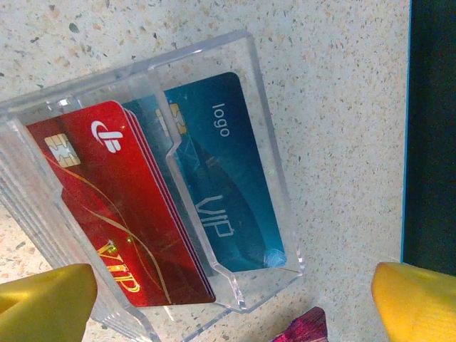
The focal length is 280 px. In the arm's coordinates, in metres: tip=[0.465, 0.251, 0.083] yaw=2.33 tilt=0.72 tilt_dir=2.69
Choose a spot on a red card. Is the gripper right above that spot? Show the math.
Red card: pixel (112, 194)
Spot straight below the gripper: (202, 256)
Error right in the picture ≈ -0.028 m
Error up in the picture ≈ 0.028 m
Picture right, in the arm's axes = (cos(yaw), sin(yaw)) = (cos(2.33), sin(2.33)) = (-0.688, 0.725)
Picture up, in the arm's axes = (-sin(yaw), cos(yaw)) = (-0.725, -0.688)
Move = error right × picture right + error up × picture up = -0.028 × (-0.688, 0.725) + 0.028 × (-0.725, -0.688) = (-0.001, -0.040) m
Target = tip + move = (0.465, 0.251) + (-0.001, -0.040) = (0.464, 0.211) m
Distance to move = √((-0.001)² + (-0.040)²) = 0.040 m
Lined up (within 0.02 m)? 0.040 ≥ 0.02, so no
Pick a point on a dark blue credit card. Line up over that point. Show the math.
Dark blue credit card: pixel (249, 226)
Spot straight below the gripper: (202, 256)
Error right in the picture ≈ 0.021 m
Error up in the picture ≈ 0.008 m
Picture right, in the arm's axes = (cos(yaw), sin(yaw)) = (cos(2.33), sin(2.33)) = (-0.688, 0.725)
Picture up, in the arm's axes = (-sin(yaw), cos(yaw)) = (-0.725, -0.688)
Move = error right × picture right + error up × picture up = 0.021 × (-0.688, 0.725) + 0.008 × (-0.725, -0.688) = (-0.020, 0.010) m
Target = tip + move = (0.465, 0.251) + (-0.020, 0.010) = (0.445, 0.261) m
Distance to move = √((-0.020)² + 0.010²) = 0.022 m
Lined up before the move (within 0.02 m)? 0.022 ≥ 0.02, so no
